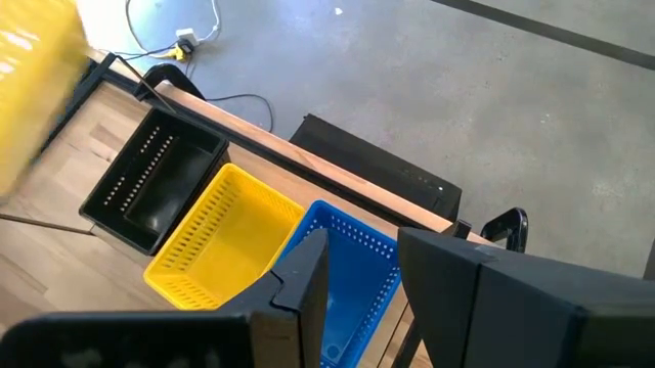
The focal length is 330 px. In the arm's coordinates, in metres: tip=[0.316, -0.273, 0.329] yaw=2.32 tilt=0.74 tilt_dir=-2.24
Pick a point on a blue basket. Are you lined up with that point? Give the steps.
Blue basket: at (364, 275)
Spot straight below the gripper: (377, 293)
Gap right in the image ≈ -0.013 m
Gap up in the image ≈ 0.021 m
Image right, in the arm's axes = (cos(yaw), sin(yaw)) = (cos(2.32), sin(2.32)) = (-0.681, 0.732)
Image up, in the arm's axes = (-sin(yaw), cos(yaw)) = (-0.732, -0.681)
Move = gap right × image right + gap up × image up = -0.013 × (-0.681, 0.732) + 0.021 × (-0.732, -0.681) = (-0.007, -0.024) m
Target = tip + move = (0.316, -0.273) + (-0.007, -0.024) = (0.309, -0.297) m
Length of the move = √((-0.007)² + (-0.024)²) = 0.025 m
Lined up (within 0.02 m)? 0.025 ≥ 0.02, so no
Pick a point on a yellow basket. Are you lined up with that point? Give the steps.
Yellow basket: at (221, 249)
Spot straight below the gripper: (377, 293)
Gap right in the image ≈ -0.194 m
Gap up in the image ≈ 0.053 m
Image right, in the arm's axes = (cos(yaw), sin(yaw)) = (cos(2.32), sin(2.32)) = (-0.681, 0.732)
Image up, in the arm's axes = (-sin(yaw), cos(yaw)) = (-0.732, -0.681)
Move = gap right × image right + gap up × image up = -0.194 × (-0.681, 0.732) + 0.053 × (-0.732, -0.681) = (0.093, -0.178) m
Target = tip + move = (0.316, -0.273) + (0.093, -0.178) = (0.409, -0.451) m
Length of the move = √(0.093² + (-0.178)²) = 0.201 m
Lined up (within 0.02 m)? 0.201 ≥ 0.02, so no
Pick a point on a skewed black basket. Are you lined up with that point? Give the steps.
Skewed black basket: at (169, 162)
Spot straight below the gripper: (377, 293)
Gap right in the image ≈ -0.275 m
Gap up in the image ≈ 0.171 m
Image right, in the arm's axes = (cos(yaw), sin(yaw)) = (cos(2.32), sin(2.32)) = (-0.681, 0.732)
Image up, in the arm's axes = (-sin(yaw), cos(yaw)) = (-0.732, -0.681)
Move = gap right × image right + gap up × image up = -0.275 × (-0.681, 0.732) + 0.171 × (-0.732, -0.681) = (0.062, -0.318) m
Target = tip + move = (0.316, -0.273) + (0.062, -0.318) = (0.378, -0.591) m
Length of the move = √(0.062² + (-0.318)²) = 0.324 m
Lined up (within 0.02 m)? 0.324 ≥ 0.02, so no
